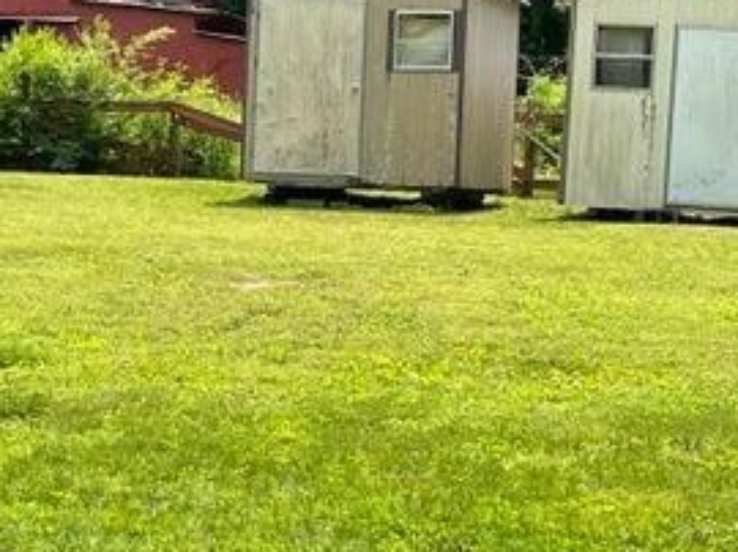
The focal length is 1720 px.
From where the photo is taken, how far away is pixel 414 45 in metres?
16.9

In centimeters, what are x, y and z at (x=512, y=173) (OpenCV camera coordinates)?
(158, -114, 1923)

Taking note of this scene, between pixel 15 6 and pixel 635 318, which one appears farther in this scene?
pixel 15 6

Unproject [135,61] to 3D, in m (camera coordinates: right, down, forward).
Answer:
(-3.47, -3.19, 25.34)

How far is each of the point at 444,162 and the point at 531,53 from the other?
2180cm

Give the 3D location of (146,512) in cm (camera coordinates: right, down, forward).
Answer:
(-60, 63, 462)

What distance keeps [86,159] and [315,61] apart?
5.71 metres

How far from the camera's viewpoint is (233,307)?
8534 mm

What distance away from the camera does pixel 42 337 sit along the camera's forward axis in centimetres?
735

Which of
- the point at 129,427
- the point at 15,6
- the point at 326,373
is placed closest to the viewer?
the point at 129,427

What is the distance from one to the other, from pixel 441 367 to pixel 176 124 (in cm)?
1491

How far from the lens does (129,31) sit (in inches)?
1184

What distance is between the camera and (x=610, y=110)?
634 inches

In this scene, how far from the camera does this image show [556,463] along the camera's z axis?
5310mm

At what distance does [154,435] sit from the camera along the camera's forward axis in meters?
5.49

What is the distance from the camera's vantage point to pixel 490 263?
11.2 m

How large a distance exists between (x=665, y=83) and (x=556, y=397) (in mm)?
9950

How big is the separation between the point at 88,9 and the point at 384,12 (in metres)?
14.2

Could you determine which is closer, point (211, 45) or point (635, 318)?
point (635, 318)

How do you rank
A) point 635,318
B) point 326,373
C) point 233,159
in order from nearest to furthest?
point 326,373 < point 635,318 < point 233,159

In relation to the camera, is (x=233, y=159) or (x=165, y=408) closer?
(x=165, y=408)

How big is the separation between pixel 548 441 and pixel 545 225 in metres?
9.64

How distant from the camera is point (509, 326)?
8.13 metres
